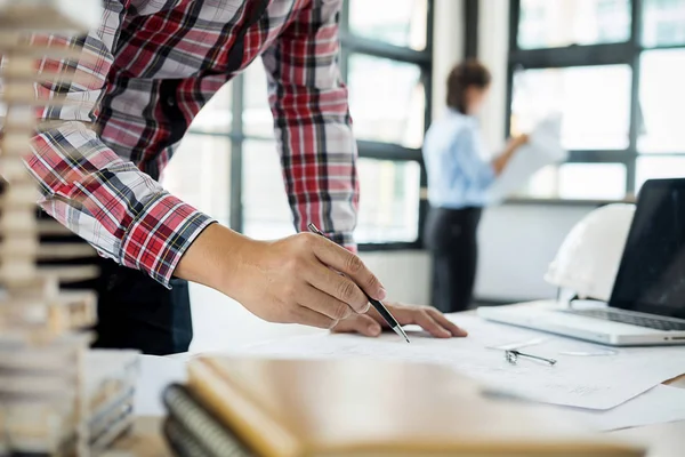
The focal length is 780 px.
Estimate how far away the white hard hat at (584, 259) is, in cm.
165.5
